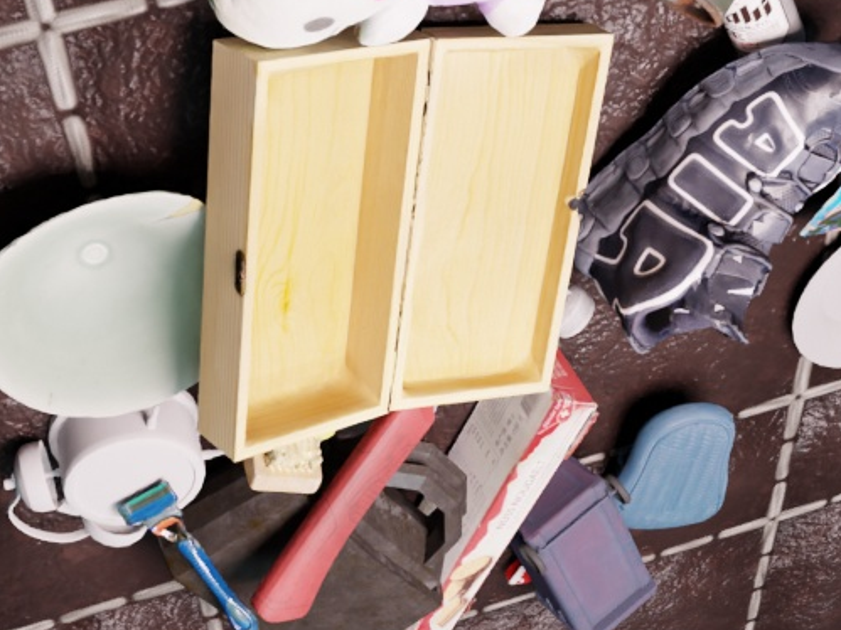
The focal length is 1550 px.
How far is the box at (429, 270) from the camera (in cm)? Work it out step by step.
Edges: (240, 40), (240, 461)
Real span across the line of sight ≈ 25.7 cm
Span in pixels = 461 − 40 = 421 px
Depth = focal length × real span / span in pixels = 1550 × 25.7 / 421 = 94.6 cm
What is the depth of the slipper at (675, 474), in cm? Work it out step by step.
Edges: (676, 405), (676, 527)
Real span across the line of sight ≈ 10.2 cm
Span in pixels = 527 − 405 = 122 px
Depth = focal length × real span / span in pixels = 1550 × 10.2 / 122 = 129.6 cm
